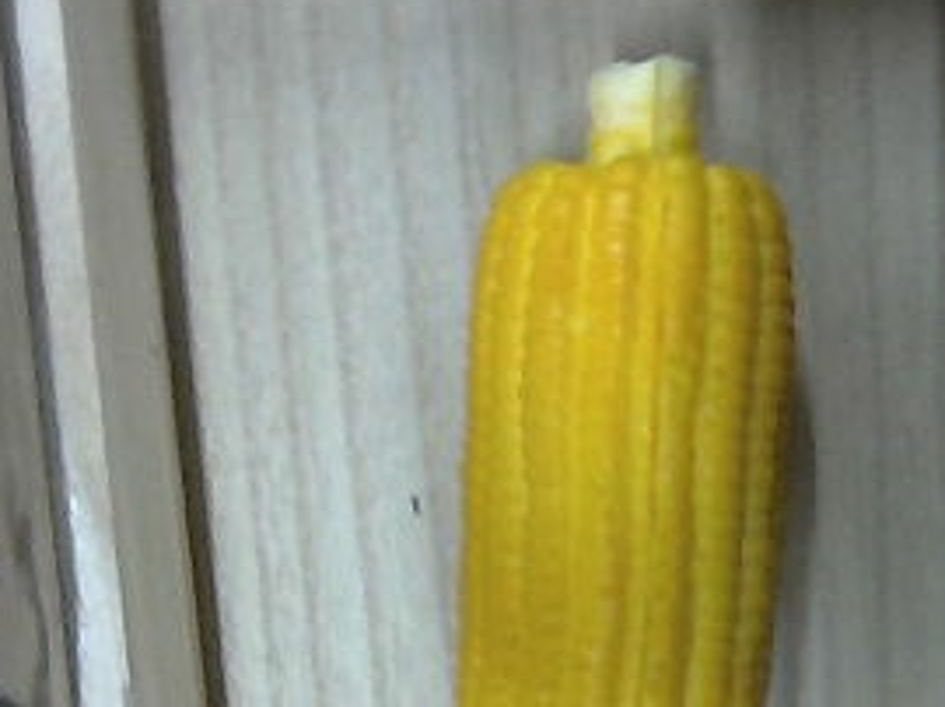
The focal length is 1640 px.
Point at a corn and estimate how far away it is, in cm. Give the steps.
Pixel: (635, 320)
Endpoints: (463, 655), (764, 670)
Size in pixels = sqrt((764 - 463)^2 + (670 - 655)^2) = 301 px
Actual size: about 4.5 cm
Depth = focal length * actual size / size in pixels = 1640 * 4.5 / 301 = 24.5 cm
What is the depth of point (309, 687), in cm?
27.4
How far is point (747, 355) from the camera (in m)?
0.235
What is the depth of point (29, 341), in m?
0.239
